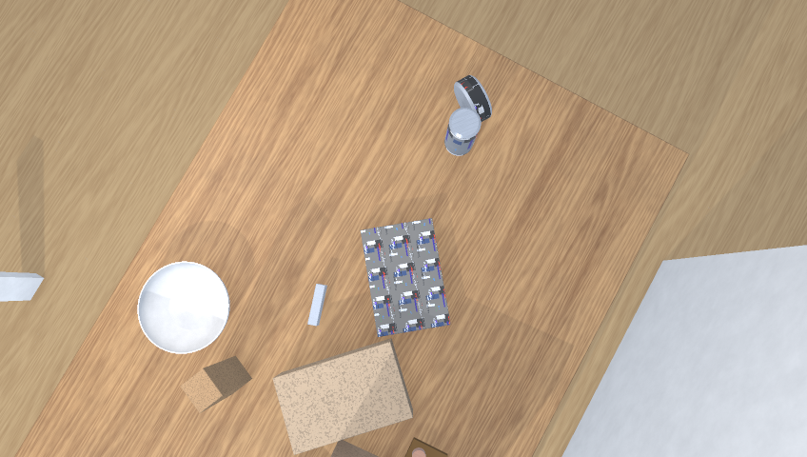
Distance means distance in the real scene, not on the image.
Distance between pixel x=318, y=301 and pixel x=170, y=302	0.27 m
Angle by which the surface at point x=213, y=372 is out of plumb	0°
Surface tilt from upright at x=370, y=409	90°
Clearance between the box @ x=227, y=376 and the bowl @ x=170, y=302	0.04 m
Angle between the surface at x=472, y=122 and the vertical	90°
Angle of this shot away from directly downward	6°
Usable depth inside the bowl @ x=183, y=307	0.04 m
